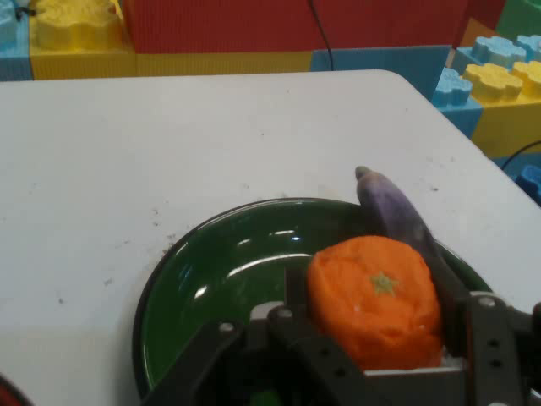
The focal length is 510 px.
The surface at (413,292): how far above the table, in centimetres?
15.2cm.

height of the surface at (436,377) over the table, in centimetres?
17.4cm.

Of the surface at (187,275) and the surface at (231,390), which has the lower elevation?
The surface at (187,275).

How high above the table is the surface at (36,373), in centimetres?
0.0cm.

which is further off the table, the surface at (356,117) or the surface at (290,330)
The surface at (290,330).

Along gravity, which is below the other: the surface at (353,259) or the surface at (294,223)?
The surface at (294,223).

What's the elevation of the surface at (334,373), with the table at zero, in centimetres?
17.8cm.

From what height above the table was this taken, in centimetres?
27.0cm.

